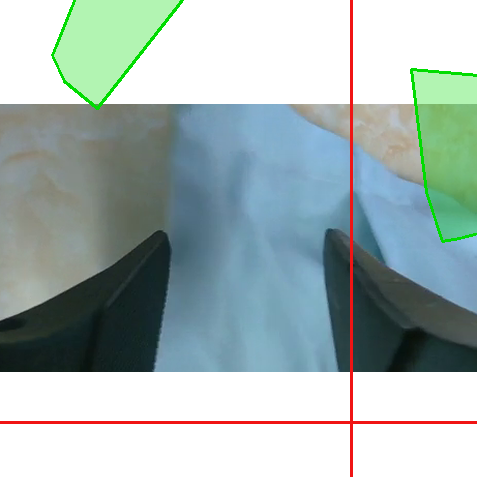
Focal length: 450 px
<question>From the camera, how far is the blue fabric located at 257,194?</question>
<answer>Depth: 26cm.</answer>
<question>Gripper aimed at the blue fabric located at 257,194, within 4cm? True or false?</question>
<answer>False.</answer>
